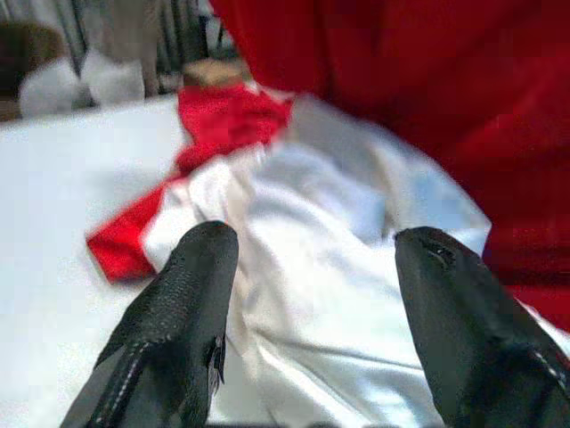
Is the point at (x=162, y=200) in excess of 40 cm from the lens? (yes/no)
No.
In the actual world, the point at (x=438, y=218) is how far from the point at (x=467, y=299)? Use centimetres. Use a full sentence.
The straight-line distance between the point at (x=438, y=218) and the point at (x=467, y=299) is 10.7 cm.
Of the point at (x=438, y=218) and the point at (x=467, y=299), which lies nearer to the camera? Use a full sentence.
In this photo, of the point at (x=438, y=218) and the point at (x=467, y=299), the one closer to the camera is the point at (x=467, y=299).
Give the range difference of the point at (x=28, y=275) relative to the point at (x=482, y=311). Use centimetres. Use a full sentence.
The front-to-back separation from the point at (x=482, y=311) back to the point at (x=28, y=275) is 19.7 cm.
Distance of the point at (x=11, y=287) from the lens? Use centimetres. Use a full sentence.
The depth of the point at (x=11, y=287) is 25.1 cm.
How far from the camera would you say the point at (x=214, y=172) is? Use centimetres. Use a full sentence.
The camera's distance to the point at (x=214, y=172) comes out to 27.8 cm.
